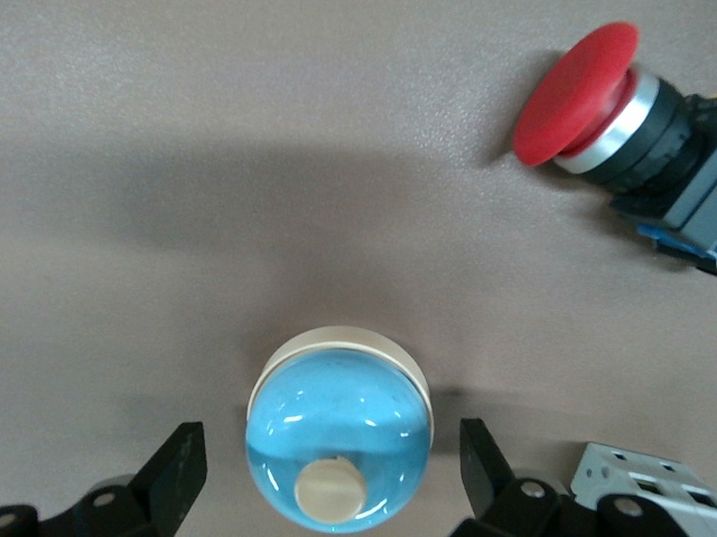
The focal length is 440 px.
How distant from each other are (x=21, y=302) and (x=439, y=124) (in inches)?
6.19

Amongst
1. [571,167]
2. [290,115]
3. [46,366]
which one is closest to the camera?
[571,167]

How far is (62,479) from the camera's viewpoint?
0.172 meters

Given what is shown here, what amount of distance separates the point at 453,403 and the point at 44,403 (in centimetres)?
15.4

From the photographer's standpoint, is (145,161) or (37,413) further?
(37,413)

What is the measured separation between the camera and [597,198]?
5.29 inches

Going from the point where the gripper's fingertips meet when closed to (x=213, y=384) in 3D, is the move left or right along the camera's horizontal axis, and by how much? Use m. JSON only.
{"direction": "left", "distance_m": 0.043}

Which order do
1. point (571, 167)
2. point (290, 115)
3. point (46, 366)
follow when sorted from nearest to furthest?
1. point (571, 167)
2. point (290, 115)
3. point (46, 366)

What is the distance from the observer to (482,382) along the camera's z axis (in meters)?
0.152

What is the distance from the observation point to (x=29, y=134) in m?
0.139

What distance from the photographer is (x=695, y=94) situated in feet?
0.386

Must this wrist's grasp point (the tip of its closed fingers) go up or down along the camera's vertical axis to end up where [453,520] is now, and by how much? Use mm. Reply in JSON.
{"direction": "down", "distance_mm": 38}

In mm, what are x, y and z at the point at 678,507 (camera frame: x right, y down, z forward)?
(95, 71, 129)

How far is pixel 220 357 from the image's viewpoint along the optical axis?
15.5 cm

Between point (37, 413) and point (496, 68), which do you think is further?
point (37, 413)

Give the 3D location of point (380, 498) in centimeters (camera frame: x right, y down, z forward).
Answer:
(0.6, 6.6, 12.4)

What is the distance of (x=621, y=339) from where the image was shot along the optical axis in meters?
0.146

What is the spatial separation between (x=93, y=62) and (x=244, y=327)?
3.79 inches

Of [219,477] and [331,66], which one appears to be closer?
[331,66]

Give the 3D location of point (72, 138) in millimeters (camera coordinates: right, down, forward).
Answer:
(-93, -43, 139)

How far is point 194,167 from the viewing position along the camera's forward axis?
13.9 centimetres

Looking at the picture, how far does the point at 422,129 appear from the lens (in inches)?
5.22

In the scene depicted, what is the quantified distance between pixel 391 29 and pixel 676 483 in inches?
6.73

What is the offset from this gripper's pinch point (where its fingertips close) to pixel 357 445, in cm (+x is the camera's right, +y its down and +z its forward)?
(1.0, -1.1, -4.4)

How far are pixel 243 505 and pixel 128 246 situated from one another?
0.109m

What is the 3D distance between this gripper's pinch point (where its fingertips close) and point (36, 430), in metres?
0.115

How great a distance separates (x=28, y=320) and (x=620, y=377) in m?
0.211
